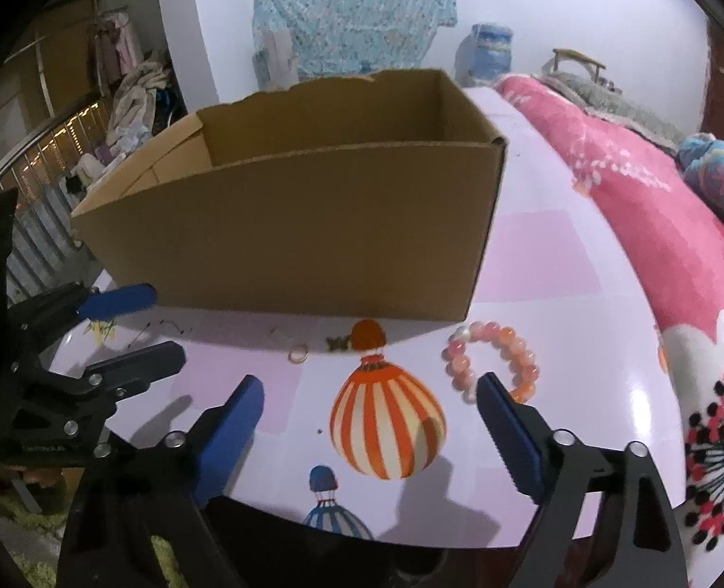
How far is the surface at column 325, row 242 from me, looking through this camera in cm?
About 13.1 centimeters

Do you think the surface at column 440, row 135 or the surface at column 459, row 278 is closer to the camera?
The surface at column 459, row 278

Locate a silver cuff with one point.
Not visible

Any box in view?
Yes

